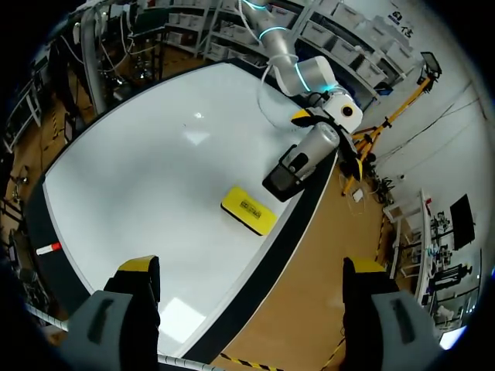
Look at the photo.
the yellow eraser near (257, 216) distance from viewpoint: 31.7 centimetres
the yellow eraser near (257, 216) width, estimated: 5.4 centimetres
the yellow eraser near (257, 216) longest dimension: 11.0 centimetres
